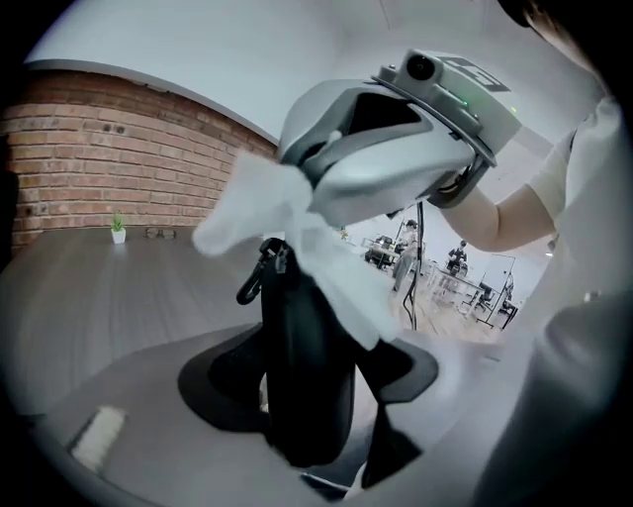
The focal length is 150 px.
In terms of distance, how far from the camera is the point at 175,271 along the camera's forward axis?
34.2cm

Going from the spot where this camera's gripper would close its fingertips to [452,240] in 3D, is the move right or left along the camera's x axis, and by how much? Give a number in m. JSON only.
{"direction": "right", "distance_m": 4.503}

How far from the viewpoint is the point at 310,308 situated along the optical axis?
0.088 metres

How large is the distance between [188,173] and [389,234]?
181.55 inches

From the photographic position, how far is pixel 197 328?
0.226 m

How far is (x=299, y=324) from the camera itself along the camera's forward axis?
86 millimetres

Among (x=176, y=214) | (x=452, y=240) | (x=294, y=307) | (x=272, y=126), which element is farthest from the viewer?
(x=452, y=240)

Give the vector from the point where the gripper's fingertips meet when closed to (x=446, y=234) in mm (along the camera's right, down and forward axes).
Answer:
(4326, -585, 3779)

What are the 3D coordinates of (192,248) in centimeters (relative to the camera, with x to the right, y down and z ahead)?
(-48.9, -1.0, 50.9)

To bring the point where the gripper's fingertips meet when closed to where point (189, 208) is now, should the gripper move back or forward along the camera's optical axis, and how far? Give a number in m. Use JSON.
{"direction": "forward", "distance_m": 0.573}

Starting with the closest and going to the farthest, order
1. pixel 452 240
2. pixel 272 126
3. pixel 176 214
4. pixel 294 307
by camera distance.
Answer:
pixel 294 307
pixel 176 214
pixel 272 126
pixel 452 240

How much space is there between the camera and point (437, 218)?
4001 mm

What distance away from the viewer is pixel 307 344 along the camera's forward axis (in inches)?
3.31

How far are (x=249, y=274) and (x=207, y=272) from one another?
140 mm

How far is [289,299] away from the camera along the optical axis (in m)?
0.089

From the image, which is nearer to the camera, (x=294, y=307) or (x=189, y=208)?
(x=294, y=307)

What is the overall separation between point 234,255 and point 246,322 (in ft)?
1.214

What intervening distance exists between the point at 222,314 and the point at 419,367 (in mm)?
357

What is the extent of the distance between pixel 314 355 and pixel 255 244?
812mm

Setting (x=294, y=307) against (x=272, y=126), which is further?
(x=272, y=126)

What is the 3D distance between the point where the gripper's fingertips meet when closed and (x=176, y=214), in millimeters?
945

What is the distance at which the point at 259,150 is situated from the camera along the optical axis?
90.1 cm

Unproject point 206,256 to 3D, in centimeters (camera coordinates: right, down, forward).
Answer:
(-40.1, 2.4, 49.1)

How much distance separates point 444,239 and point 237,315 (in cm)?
578.0

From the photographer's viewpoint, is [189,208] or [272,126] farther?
[272,126]

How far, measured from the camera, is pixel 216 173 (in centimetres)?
73.6

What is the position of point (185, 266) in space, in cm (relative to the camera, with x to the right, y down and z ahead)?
(-40.1, 5.1, 38.4)
